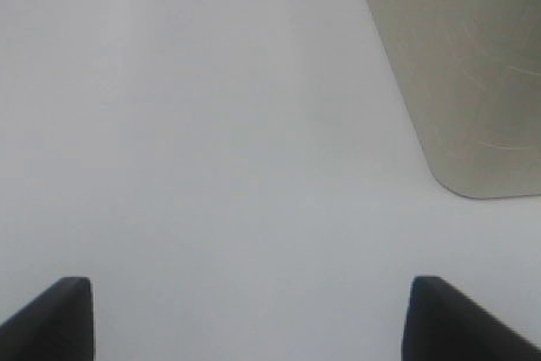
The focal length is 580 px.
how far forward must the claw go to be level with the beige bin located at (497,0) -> 22 centimetres along the approach axis.
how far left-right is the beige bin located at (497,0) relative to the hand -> Roughly 13 centimetres to the right.
